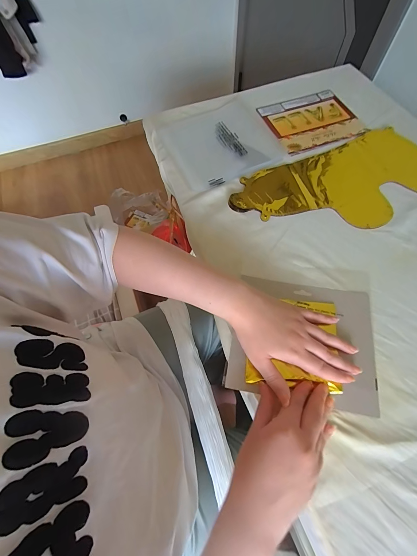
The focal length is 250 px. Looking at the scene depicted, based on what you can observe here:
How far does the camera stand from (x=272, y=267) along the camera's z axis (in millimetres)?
406

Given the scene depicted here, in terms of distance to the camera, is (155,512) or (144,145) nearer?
(155,512)

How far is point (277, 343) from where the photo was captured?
30.5cm

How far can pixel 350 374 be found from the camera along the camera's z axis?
0.317m

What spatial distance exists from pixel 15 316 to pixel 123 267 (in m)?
0.130

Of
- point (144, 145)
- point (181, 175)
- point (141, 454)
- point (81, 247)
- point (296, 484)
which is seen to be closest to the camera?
point (296, 484)

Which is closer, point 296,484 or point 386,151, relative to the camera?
point 296,484

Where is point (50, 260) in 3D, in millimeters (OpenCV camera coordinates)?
(-160, -17, 254)

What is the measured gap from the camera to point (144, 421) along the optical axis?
0.313 meters

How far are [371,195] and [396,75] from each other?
2.061 feet

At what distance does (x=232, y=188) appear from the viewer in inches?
18.54

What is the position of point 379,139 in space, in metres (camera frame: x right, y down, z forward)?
(0.342, -0.277, 0.503)

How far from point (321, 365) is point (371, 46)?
3.076 ft

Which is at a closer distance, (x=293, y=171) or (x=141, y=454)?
(x=141, y=454)

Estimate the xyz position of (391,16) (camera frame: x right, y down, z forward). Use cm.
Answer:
(47.0, -67.1, 64.5)

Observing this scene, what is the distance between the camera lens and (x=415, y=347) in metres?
0.342

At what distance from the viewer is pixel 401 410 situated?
30.9cm

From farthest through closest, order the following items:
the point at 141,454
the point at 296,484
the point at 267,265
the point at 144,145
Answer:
the point at 144,145, the point at 267,265, the point at 141,454, the point at 296,484

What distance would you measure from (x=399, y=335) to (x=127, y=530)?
38.6 cm

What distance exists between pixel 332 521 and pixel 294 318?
0.710 ft

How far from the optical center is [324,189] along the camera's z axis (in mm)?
480

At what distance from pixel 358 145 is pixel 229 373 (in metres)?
0.508

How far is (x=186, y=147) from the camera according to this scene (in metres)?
0.524
